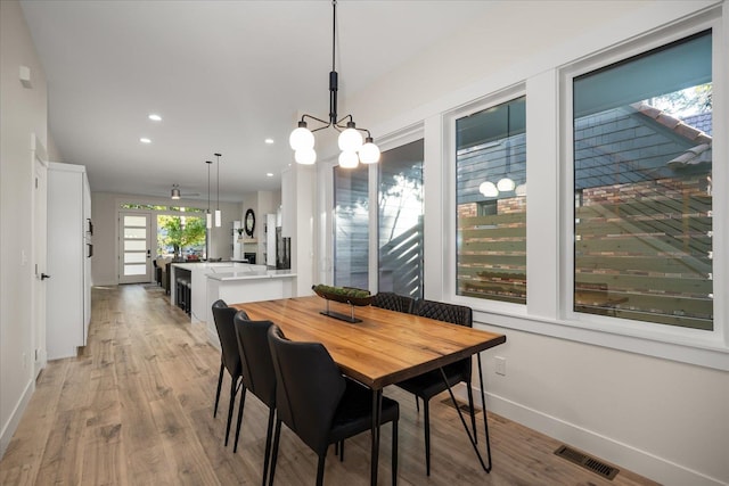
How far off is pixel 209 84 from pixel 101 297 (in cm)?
687

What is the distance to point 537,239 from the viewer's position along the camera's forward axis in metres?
2.15

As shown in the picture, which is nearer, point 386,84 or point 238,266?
point 386,84

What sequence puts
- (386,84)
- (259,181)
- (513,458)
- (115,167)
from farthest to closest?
(259,181), (115,167), (386,84), (513,458)

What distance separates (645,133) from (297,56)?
8.85 ft

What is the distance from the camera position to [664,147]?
178 cm

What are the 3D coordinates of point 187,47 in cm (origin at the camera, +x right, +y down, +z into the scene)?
(-151, -167, 284)

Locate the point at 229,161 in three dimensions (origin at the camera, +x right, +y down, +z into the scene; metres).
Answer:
(-2.67, -1.62, 6.58)

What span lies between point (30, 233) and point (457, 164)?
347 centimetres

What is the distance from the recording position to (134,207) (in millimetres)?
10594

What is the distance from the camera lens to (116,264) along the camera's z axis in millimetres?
10273

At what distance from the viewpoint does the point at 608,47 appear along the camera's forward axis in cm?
184

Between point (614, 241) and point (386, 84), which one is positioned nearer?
point (614, 241)

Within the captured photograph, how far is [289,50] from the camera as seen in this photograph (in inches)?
115

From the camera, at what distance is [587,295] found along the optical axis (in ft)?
6.71

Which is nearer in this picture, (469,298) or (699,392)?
(699,392)

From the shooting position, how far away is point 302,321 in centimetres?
209

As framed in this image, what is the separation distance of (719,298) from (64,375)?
4.90 metres

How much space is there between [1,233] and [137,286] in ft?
30.7

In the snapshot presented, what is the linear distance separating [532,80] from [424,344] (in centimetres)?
183

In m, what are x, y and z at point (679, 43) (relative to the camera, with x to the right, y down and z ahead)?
(1.63, -1.03, 1.72)

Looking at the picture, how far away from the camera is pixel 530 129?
2.19 m

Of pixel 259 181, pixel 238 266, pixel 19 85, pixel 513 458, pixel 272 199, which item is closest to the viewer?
pixel 513 458
